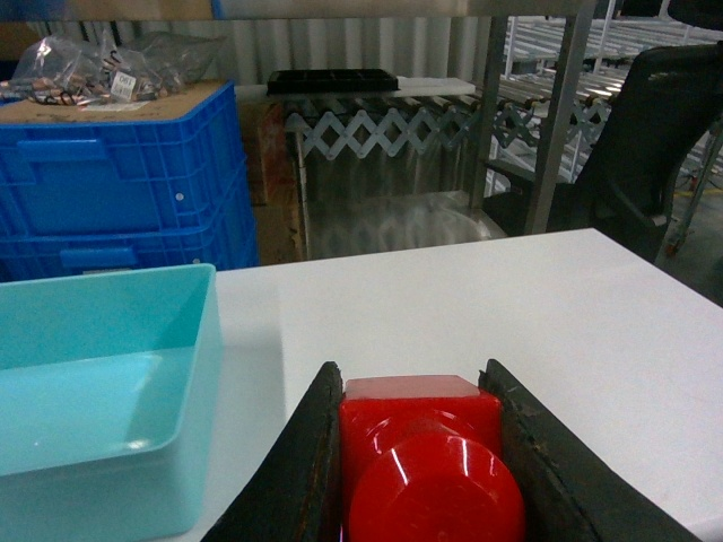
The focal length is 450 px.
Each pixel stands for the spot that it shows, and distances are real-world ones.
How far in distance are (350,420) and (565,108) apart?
109.8 centimetres

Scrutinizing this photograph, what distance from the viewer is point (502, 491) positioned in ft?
0.22

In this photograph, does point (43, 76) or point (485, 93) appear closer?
point (43, 76)

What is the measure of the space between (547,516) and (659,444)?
16.83 inches

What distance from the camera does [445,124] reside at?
1620 millimetres

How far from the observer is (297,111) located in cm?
151.8

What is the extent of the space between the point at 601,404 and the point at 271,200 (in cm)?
88.3

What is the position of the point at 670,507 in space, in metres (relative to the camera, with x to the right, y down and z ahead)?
(0.241, 0.178, 0.359)

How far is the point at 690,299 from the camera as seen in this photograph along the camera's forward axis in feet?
2.02

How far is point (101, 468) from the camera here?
267 mm

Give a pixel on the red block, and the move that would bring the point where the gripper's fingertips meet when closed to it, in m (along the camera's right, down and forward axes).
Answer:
(424, 453), offset (0.000, 0.003, -0.032)

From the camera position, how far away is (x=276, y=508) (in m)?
0.06

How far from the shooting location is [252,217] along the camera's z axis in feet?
3.42

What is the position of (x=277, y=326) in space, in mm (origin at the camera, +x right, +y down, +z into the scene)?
(-108, 54, 549)

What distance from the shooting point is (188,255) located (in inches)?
27.41

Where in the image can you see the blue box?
(107,457)

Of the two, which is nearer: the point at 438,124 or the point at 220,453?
the point at 220,453

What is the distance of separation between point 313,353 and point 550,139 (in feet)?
2.69

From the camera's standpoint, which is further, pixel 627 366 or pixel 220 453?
pixel 627 366

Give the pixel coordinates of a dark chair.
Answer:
(650,148)
